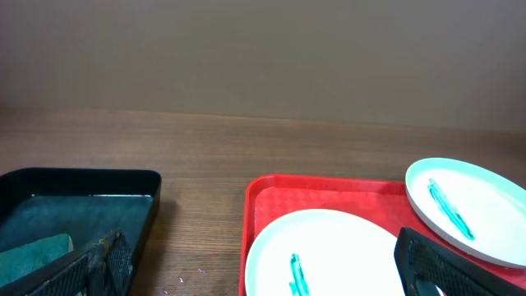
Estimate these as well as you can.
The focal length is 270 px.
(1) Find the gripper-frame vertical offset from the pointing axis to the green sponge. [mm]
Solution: down by 114
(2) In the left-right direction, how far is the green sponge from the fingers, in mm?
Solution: left by 207
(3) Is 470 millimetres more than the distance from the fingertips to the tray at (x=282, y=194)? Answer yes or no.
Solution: Yes
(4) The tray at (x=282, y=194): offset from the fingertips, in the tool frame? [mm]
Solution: right by 27, then down by 155, then forward by 245
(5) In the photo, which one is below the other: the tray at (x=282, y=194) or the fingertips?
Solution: The fingertips
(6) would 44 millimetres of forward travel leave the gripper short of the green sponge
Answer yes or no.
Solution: Yes
